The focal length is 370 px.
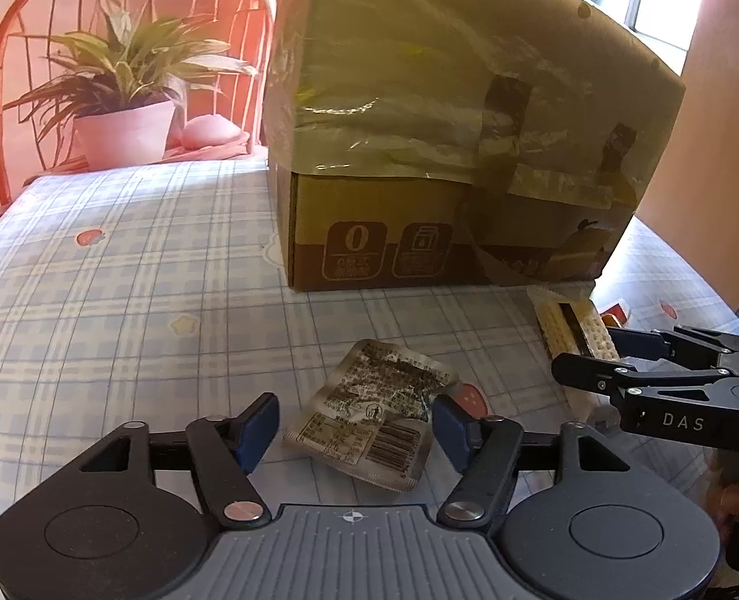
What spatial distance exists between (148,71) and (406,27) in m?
0.400

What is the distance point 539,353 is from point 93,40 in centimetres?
57.1

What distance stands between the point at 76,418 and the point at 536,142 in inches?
11.79

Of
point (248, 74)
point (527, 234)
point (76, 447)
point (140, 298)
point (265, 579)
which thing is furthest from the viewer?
point (248, 74)

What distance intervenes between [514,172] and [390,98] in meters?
0.090

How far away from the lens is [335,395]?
0.181m

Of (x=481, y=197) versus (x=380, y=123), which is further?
(x=481, y=197)

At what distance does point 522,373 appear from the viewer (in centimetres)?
22.1

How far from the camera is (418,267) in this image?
24.5 centimetres

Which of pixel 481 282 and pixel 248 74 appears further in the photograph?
pixel 248 74

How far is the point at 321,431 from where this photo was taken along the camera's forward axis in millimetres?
165

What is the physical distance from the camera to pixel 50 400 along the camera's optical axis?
0.477 ft

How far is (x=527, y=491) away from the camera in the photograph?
0.504 ft

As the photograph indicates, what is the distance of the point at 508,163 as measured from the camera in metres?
0.200

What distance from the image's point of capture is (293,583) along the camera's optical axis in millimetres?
42

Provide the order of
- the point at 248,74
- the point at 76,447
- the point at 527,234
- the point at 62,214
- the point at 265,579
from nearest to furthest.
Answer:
the point at 265,579 → the point at 76,447 → the point at 527,234 → the point at 62,214 → the point at 248,74

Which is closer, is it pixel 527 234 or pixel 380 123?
pixel 380 123

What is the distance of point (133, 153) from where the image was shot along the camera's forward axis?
0.404 m

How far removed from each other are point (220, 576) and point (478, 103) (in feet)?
0.685

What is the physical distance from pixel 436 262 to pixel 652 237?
48.5 centimetres

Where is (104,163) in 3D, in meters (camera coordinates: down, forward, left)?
(-0.186, 0.385, 0.351)

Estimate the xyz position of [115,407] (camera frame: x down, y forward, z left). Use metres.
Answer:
(0.055, 0.155, 0.130)

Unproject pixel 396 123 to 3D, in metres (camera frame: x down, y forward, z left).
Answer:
(-0.087, 0.171, -0.014)
